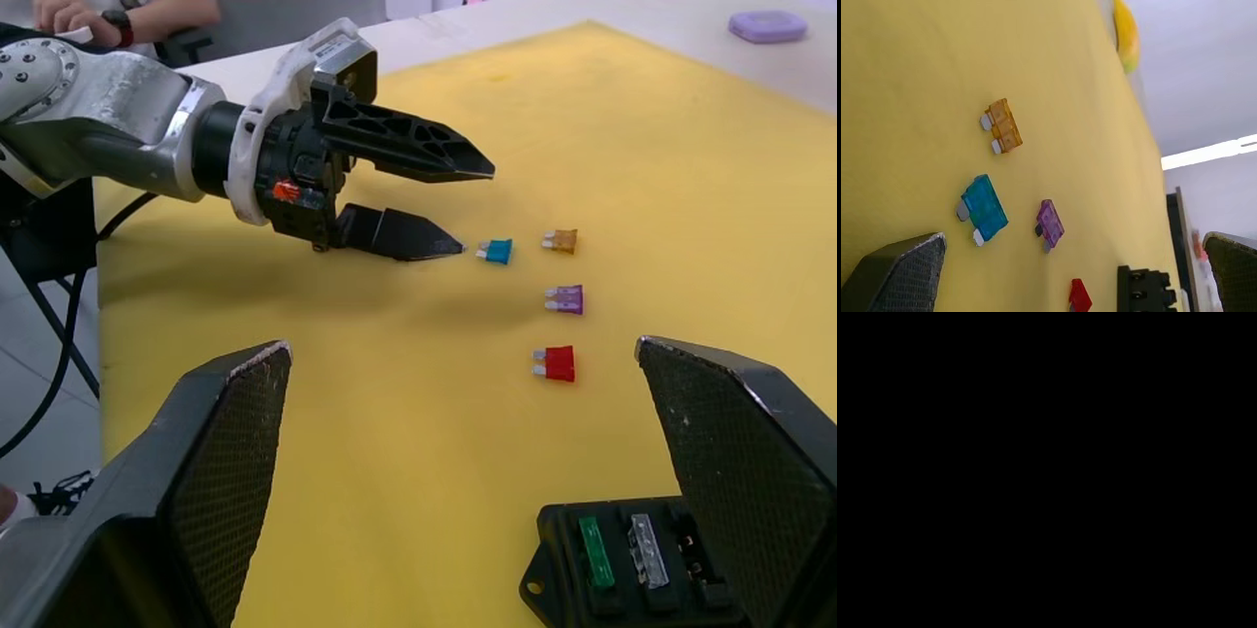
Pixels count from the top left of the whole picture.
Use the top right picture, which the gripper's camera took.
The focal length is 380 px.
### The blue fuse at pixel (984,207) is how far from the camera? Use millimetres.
Close to 120 mm.

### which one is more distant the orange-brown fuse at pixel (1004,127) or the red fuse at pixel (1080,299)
It's the red fuse.

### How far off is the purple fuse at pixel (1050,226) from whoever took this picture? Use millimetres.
The camera is 170 mm from the purple fuse at pixel (1050,226).

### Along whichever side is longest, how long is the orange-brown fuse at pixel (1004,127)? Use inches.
Approximately 0.7 in.

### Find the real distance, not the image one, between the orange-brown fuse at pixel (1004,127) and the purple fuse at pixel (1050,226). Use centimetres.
~5.0 cm

